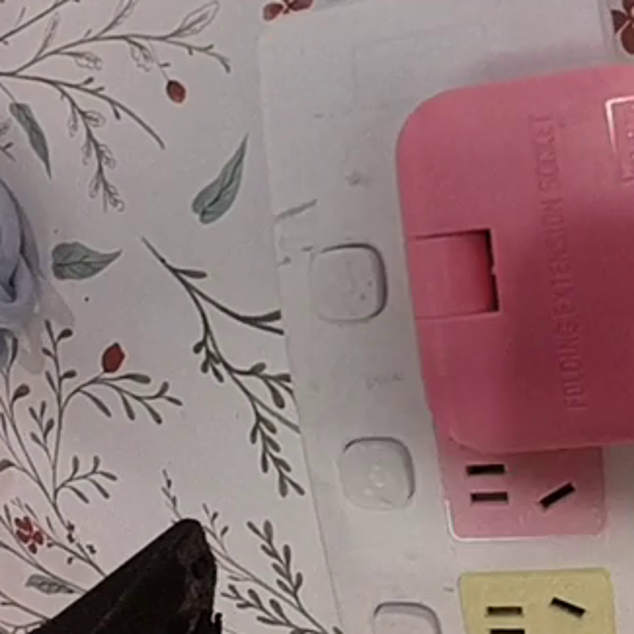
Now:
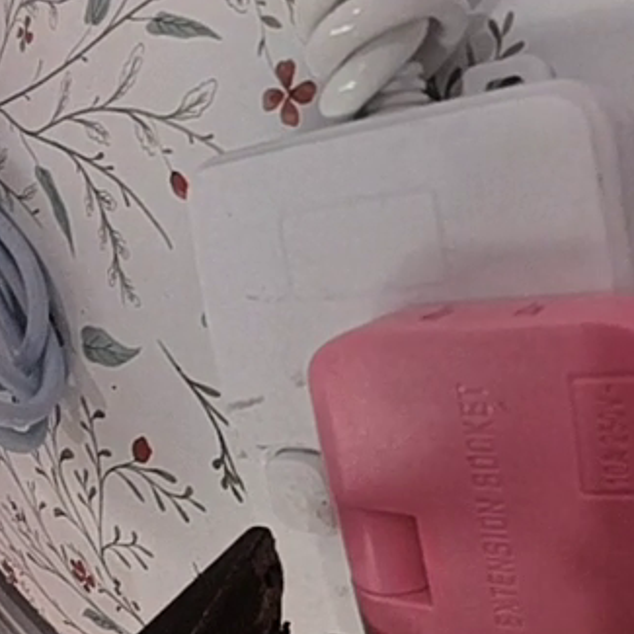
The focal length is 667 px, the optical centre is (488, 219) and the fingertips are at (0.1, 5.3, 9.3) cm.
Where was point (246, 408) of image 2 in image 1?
[297, 214]
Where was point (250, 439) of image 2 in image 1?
[297, 243]
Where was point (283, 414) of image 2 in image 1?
[335, 212]
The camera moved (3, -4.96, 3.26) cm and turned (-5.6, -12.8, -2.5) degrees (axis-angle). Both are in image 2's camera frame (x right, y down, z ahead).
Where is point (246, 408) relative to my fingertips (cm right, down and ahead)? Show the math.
Match in image 1: (297, 214)
Lens distortion: noticeable, but triangulation still works here
Without the rotation = (297, 214) rotated by (5.6, 12.8, 2.5) degrees = (452, 145)
Disparity in y = 145 - 408 = -263 px
Pixels from centre = 145 - 219 = -74 px
Depth = (focal length · move down - pixels from centre · move ahead) / disparity = (667 · (-4.96) - (-74) · 3.26) / (-263) = (-3308.32 - (-241.24)) / (-263) = -3067.08 / (-263) = 11.7 cm
Right of the camera ≈ -4.6 cm
Down from the camera ≈ 3.6 cm
From the fingertips = (right, down, depth) - fingertips = (-4.6, 3.6, 11.7) - (0.1, 5.3, 9.3) = (-4.7, -1.7, 2.4) cm
If I closed now, would that point be between the fingertips? no
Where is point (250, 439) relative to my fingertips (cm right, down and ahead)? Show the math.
Match in image 1: (297, 243)
Lens distortion: noticeable, but triangulation still works here
Without the rotation = (297, 243) rotated by (5.6, 12.8, 2.5) degrees = (451, 173)
Disparity in y = 173 - 439 = -266 px
Pixels from centre = 173 - 219 = -46 px
Depth = (focal length · move down - pixels from centre · move ahead) / disparity = (667 · (-4.96) - (-46) · 3.26) / (-266) = (-3308.32 - (-149.96)) / (-266) = -3158.36 / (-266) = 11.9 cm
Right of the camera ≈ -4.6 cm
Down from the camera ≈ 4.3 cm
From the fingertips = (right, down, depth) - fingertips = (-4.6, 4.3, 11.9) - (0.1, 5.3, 9.3) = (-4.7, -1.0, 2.6) cm
If I closed now, would that point be between the fingertips? no
